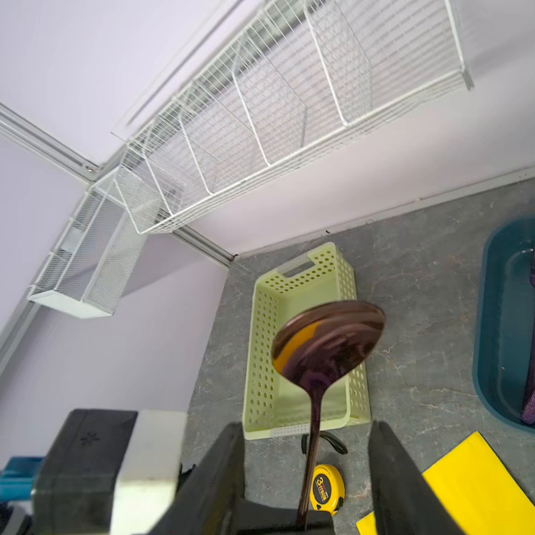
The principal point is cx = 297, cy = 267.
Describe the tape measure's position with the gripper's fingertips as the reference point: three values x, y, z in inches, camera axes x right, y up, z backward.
(1.4, -10.0, -13.6)
